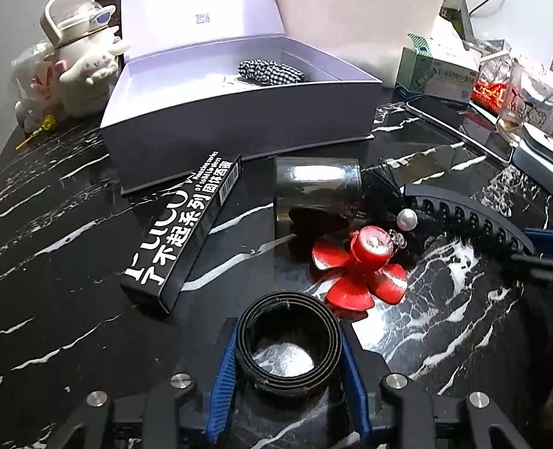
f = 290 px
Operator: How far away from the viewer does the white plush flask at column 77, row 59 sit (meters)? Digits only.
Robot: 0.241
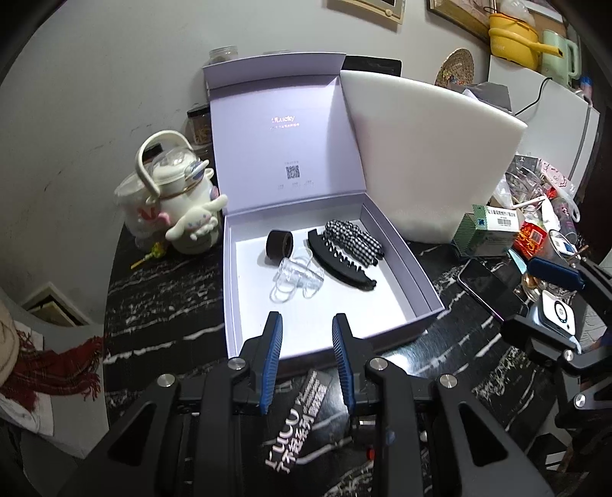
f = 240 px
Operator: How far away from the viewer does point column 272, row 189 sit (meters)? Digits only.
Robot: 0.330
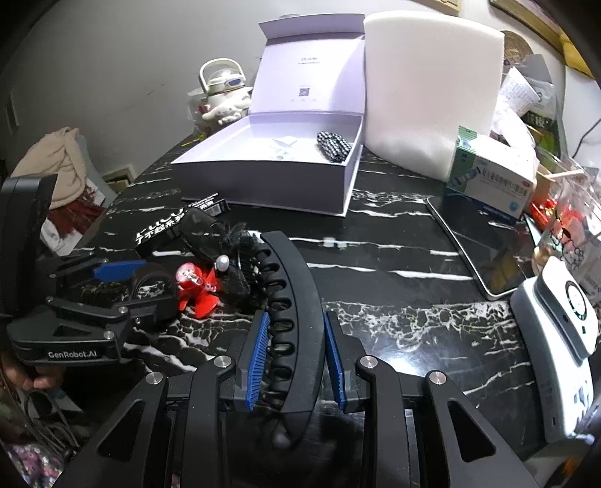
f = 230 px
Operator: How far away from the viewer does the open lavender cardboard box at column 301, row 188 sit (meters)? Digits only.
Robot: 0.224
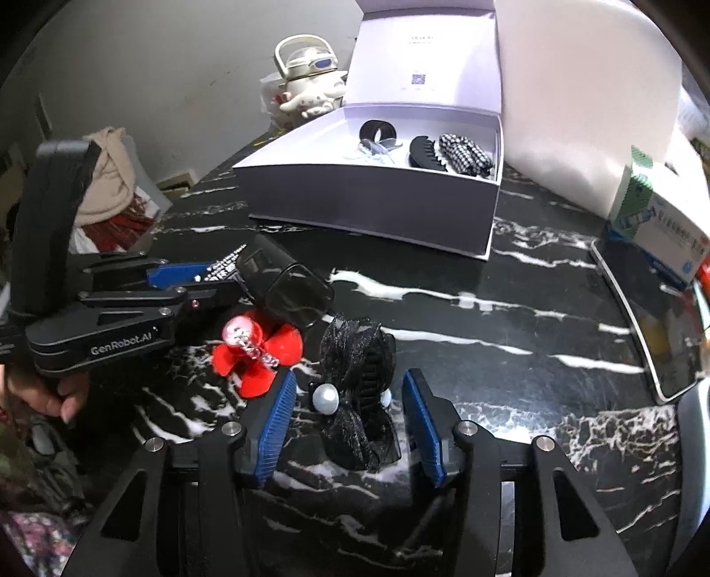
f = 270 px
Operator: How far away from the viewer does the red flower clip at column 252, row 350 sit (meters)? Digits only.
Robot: 0.122
